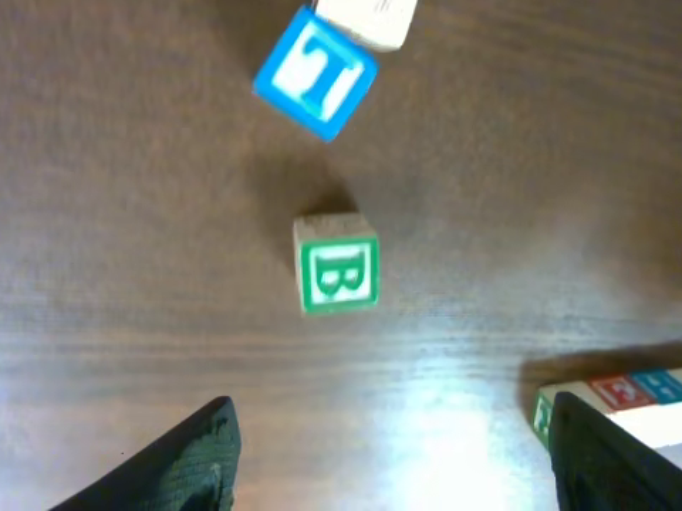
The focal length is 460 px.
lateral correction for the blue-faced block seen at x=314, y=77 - left
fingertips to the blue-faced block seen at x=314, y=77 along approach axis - 8.9 cm
